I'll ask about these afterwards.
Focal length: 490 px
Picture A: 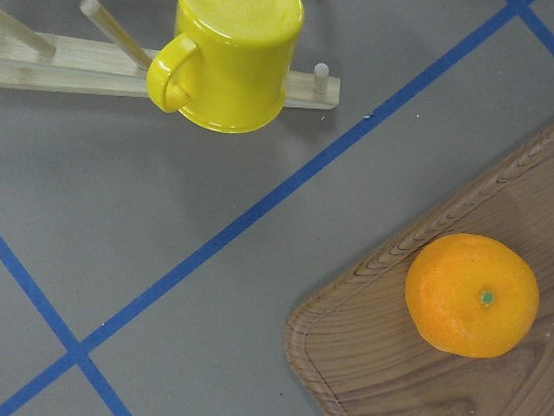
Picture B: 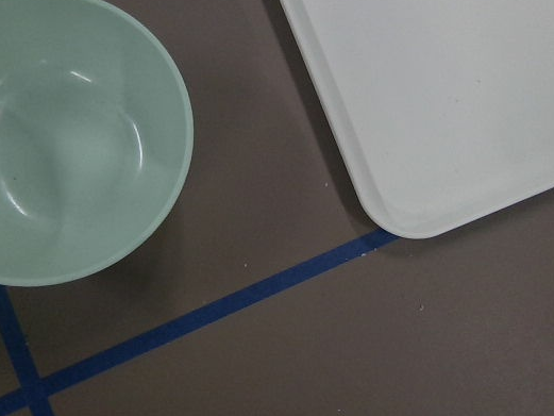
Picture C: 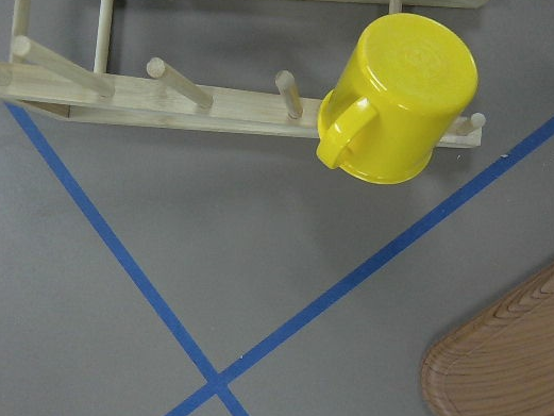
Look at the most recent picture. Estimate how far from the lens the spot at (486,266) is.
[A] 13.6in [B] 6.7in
[A]

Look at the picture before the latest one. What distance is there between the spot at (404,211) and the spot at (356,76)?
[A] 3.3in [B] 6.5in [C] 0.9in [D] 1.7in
[A]

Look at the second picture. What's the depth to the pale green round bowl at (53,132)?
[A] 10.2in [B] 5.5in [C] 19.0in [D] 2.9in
[A]

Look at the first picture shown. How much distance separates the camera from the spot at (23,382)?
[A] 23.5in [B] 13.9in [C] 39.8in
[B]

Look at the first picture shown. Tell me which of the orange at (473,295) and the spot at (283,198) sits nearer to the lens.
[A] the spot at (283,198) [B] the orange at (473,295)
[B]

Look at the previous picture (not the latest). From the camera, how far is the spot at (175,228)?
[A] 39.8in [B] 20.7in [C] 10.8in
[C]

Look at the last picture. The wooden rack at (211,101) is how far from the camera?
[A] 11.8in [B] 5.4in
[A]

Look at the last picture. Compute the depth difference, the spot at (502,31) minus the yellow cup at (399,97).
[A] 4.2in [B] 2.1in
[A]

